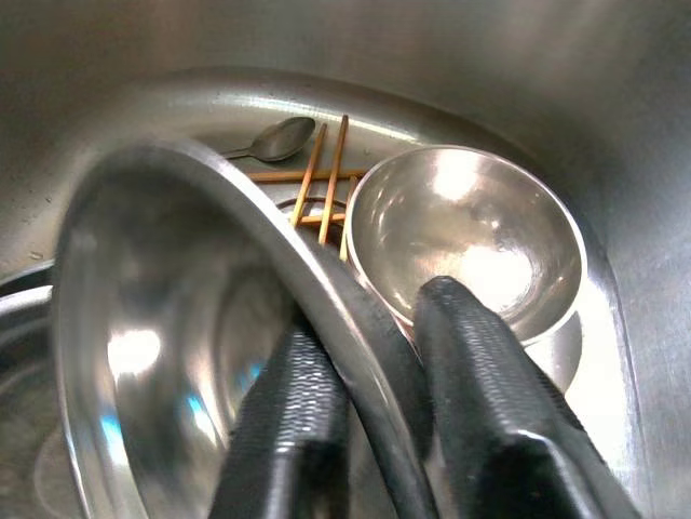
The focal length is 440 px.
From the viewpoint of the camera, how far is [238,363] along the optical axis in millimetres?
148

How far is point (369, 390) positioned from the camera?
6.4 centimetres

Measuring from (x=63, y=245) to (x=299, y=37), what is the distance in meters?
0.262

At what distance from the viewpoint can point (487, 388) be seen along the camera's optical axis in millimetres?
61

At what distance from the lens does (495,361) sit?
0.214 feet

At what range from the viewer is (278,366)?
6.7 cm

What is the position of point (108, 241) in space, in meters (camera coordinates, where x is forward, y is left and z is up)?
(0.129, 0.071, 0.004)

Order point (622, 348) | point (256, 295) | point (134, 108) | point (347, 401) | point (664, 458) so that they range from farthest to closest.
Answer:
point (134, 108) → point (622, 348) → point (664, 458) → point (256, 295) → point (347, 401)

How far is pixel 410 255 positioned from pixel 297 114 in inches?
6.39

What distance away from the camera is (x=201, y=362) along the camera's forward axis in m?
0.152

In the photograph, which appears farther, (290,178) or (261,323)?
(290,178)

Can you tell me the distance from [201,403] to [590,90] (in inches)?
11.33

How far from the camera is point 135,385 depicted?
152mm

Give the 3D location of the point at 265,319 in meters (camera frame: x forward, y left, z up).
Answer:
(0.137, 0.025, -0.020)

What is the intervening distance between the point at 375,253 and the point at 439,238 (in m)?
0.049

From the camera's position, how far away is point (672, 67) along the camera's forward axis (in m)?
0.238

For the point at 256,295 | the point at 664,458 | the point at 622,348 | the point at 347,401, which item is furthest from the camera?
the point at 622,348

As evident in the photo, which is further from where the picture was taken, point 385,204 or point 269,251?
point 385,204

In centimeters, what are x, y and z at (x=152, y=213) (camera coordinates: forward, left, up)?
(11.7, 5.2, 1.1)

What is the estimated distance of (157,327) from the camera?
0.149m

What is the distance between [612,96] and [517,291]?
133mm

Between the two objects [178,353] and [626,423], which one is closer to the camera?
[178,353]

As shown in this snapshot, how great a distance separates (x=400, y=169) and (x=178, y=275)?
0.189m
